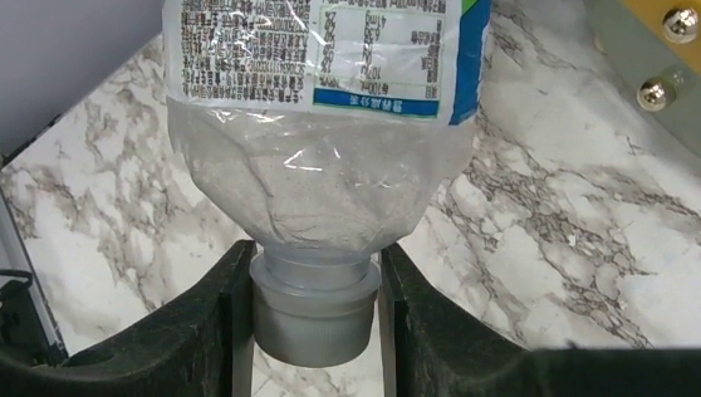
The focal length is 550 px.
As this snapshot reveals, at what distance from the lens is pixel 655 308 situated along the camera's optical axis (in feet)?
1.224

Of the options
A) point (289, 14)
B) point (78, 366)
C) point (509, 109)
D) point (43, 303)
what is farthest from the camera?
point (43, 303)

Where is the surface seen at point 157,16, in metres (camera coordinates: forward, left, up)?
(0.641, 0.231, 0.217)

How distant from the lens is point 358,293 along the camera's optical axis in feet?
0.387

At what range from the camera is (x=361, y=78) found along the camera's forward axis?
0.299 feet

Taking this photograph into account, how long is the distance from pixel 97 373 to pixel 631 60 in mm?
410

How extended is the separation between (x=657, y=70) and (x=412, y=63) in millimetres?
337

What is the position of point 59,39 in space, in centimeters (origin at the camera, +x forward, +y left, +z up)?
(59.0, 32.2, 17.6)

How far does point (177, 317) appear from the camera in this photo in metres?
0.091

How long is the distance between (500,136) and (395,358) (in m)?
0.369

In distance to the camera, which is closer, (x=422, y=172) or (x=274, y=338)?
(x=422, y=172)

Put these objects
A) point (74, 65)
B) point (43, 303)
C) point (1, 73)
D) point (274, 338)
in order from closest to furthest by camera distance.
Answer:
point (274, 338), point (43, 303), point (1, 73), point (74, 65)

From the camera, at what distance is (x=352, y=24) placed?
0.088 m

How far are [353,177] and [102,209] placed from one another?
515mm

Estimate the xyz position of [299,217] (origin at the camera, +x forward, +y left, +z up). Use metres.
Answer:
(0.101, 0.009, -0.004)

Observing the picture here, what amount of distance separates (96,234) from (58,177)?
95mm

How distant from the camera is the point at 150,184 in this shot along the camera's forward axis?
1.771 ft

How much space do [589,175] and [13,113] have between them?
0.619 meters

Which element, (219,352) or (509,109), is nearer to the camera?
(219,352)

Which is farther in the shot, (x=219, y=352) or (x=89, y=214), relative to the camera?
(x=89, y=214)

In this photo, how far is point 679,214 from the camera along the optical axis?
38.9 centimetres

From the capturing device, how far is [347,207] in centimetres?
10.1

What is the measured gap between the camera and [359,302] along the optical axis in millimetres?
118
